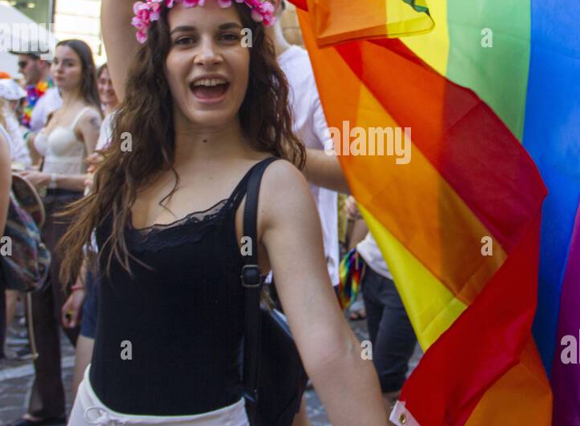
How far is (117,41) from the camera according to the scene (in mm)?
2280

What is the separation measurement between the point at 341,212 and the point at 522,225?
2.88 m

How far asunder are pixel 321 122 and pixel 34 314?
260 cm

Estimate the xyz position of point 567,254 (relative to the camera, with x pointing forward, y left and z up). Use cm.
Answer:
(166, -60, -9)

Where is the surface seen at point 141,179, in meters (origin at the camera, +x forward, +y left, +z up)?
(2.05, 0.37, 0.08)

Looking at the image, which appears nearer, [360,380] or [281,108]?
[360,380]

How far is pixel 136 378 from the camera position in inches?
74.9

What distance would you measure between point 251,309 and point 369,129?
0.50m

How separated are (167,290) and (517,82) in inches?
36.1

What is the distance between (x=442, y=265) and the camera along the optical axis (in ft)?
5.80

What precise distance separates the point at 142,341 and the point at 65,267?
451 millimetres

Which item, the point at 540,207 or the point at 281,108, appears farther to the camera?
the point at 281,108

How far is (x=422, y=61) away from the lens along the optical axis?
5.89 ft

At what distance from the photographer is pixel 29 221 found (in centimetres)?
353

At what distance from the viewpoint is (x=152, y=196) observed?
1990 millimetres

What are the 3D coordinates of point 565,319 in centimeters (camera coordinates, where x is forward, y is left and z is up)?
(167, -59, -23)

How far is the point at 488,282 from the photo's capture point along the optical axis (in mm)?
1713

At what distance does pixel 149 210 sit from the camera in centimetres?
196

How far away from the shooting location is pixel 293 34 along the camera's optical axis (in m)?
4.01

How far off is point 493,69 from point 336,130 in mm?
406

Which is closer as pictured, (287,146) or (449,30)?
(449,30)
